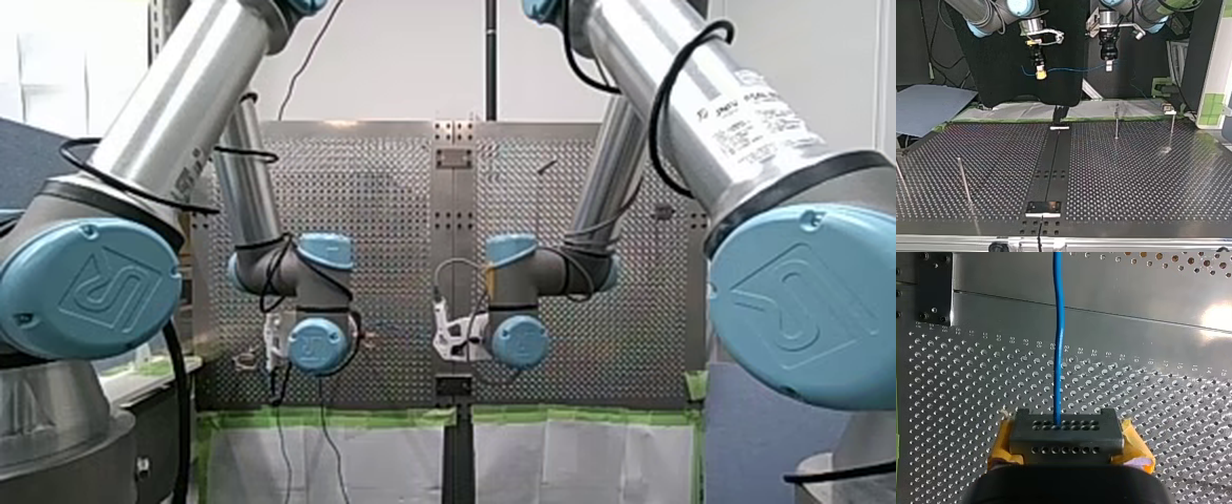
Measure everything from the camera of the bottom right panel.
From the camera's viewpoint, is the spot at pixel (1141,263) closer in than the spot at pixel (965,422)? True or false? True
Which is closer to the camera if you compare the spot at pixel (931,346) and the spot at pixel (1191,267)? The spot at pixel (1191,267)
What's the distance to the spot at pixel (993,344) from the camera position? 0.462 m
need distance the spot at pixel (931,346) to the spot at pixel (1067,318) 0.208 m
what is distance of the spot at pixel (950,301) to the camera 0.446 m
Range to the spot at pixel (1067,318)? 0.441 m
